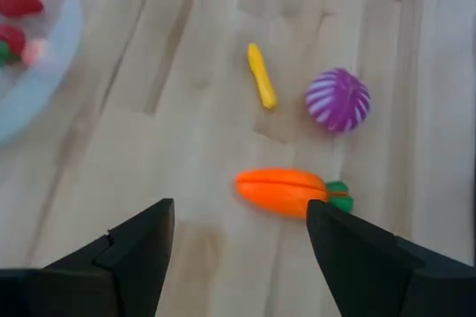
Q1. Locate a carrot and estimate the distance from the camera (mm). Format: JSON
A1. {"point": [284, 191], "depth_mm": 215}

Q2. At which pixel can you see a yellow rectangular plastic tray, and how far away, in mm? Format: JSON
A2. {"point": null, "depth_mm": null}

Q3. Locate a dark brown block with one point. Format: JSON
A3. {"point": null}

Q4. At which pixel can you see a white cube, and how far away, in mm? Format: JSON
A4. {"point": null, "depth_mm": null}

